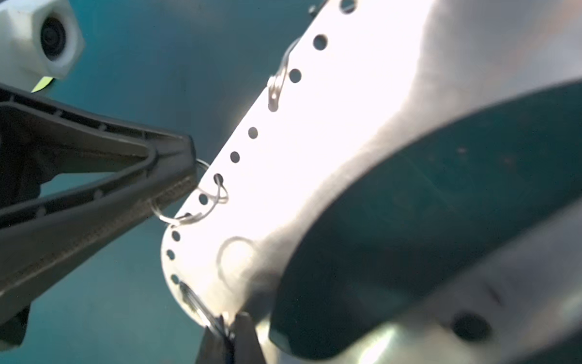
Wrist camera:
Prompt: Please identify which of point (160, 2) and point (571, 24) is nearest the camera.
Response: point (571, 24)

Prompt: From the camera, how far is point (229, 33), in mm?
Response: about 178 millimetres

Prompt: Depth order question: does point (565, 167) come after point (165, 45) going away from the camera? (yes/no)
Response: no

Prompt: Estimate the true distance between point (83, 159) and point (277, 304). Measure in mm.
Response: about 88 millimetres

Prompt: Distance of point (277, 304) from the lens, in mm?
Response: about 129 millimetres

